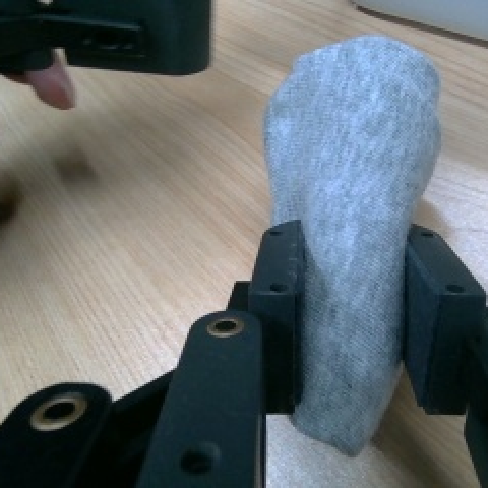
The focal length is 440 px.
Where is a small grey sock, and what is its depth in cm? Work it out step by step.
Position in the image: (350, 131)
Opposite edges: (351, 39), (351, 454)
Apparent size = 454 - 39 = 415 px
True size ≈ 8.3 cm
Depth = focal length * true size / apparent size = 440 * 8.3 / 415 = 8.8 cm
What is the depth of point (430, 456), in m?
0.099
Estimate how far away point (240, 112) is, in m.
0.181
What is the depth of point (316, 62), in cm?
9.6
